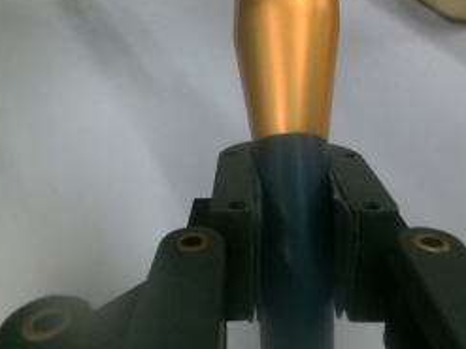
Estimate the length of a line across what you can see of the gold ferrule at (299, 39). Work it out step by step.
Real size: about 2.0 cm
Endpoints: (236, 39), (336, 39)
Apparent size = 336 - 236 = 100 px
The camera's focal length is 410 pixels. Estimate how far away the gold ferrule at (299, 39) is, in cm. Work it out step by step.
Distance = focal length * real size / apparent size = 410 * 2.0 / 100 = 8.2 cm
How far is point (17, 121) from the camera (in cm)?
22.0
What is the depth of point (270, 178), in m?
0.077
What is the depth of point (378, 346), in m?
0.143
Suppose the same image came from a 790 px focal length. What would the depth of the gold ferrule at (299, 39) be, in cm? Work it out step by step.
Distance = focal length * real size / apparent size = 790 * 2.0 / 100 = 15.8 cm
